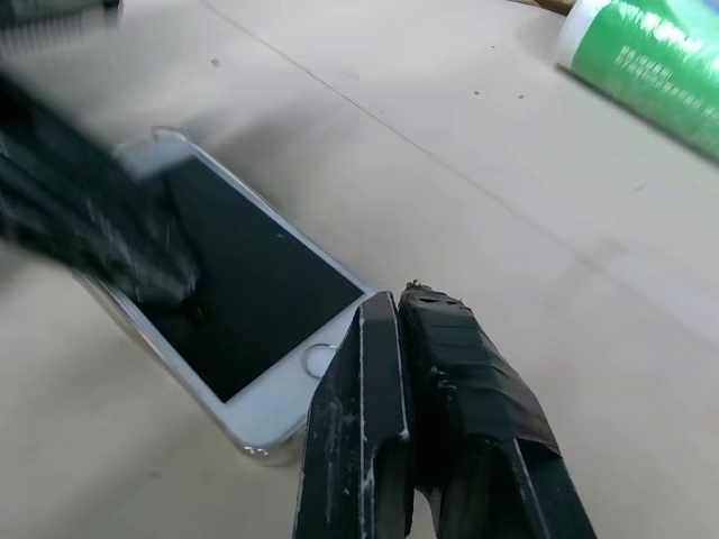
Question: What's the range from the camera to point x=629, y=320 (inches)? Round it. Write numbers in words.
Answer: six inches

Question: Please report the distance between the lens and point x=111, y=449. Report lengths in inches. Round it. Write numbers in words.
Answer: four inches

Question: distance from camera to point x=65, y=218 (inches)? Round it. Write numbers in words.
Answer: four inches

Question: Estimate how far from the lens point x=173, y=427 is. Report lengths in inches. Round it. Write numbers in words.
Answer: four inches

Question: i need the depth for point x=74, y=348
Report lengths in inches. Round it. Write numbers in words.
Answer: five inches

